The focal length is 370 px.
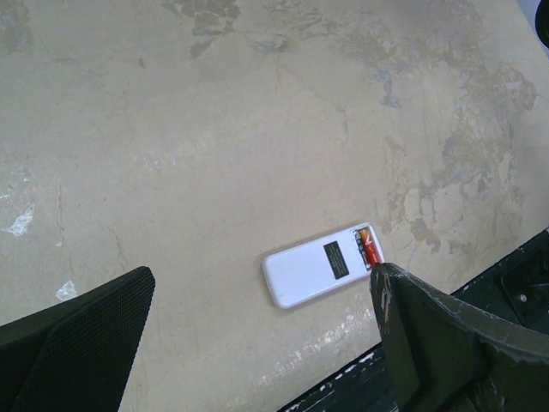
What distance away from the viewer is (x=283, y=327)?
36.1 centimetres

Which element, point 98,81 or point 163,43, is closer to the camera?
point 98,81

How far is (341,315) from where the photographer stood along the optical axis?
382 mm

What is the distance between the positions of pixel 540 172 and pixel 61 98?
0.623 meters

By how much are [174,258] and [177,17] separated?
0.264m

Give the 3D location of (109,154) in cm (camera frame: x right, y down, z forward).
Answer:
(-15.5, -4.9, 35.2)

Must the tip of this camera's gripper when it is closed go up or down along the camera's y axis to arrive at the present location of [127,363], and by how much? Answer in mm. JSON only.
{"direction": "down", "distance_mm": 27}

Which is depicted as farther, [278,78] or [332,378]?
[278,78]

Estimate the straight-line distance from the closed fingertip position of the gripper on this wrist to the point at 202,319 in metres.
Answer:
0.218

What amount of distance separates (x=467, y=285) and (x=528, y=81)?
1.194 ft

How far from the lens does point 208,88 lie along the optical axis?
1.308 ft

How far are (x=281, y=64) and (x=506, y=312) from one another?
409mm

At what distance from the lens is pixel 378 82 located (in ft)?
1.553

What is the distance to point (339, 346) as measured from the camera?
37.3 cm

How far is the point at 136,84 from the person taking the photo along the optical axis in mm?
376

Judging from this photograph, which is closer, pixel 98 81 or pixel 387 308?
pixel 387 308

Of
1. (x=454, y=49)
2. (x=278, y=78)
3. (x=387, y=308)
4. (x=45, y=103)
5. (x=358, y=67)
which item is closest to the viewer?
(x=387, y=308)

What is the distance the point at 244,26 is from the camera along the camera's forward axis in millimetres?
432

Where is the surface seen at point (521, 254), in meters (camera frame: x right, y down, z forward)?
(0.330, 0.065, 0.475)

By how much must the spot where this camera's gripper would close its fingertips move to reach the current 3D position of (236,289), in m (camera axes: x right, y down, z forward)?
(-0.033, 0.055, 0.208)

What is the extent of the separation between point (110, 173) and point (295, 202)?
18.5 cm

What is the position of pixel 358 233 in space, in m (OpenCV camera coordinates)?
(0.092, 0.029, 0.397)

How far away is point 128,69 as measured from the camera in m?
0.377

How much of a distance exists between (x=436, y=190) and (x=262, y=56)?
0.270 m

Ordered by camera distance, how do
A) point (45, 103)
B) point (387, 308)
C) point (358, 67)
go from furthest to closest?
point (358, 67), point (45, 103), point (387, 308)

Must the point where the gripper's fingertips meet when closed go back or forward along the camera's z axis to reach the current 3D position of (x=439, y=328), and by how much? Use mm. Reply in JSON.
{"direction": "back", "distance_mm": 55}

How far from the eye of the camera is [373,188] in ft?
1.416
